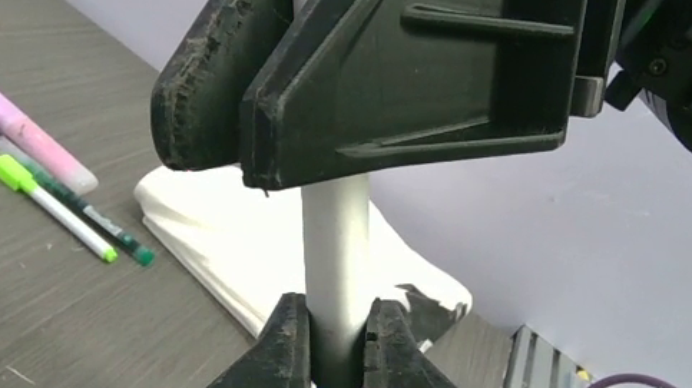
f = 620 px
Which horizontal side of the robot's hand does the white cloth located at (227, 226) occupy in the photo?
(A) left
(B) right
(A) left

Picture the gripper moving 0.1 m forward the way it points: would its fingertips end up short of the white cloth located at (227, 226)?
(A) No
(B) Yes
(B) Yes

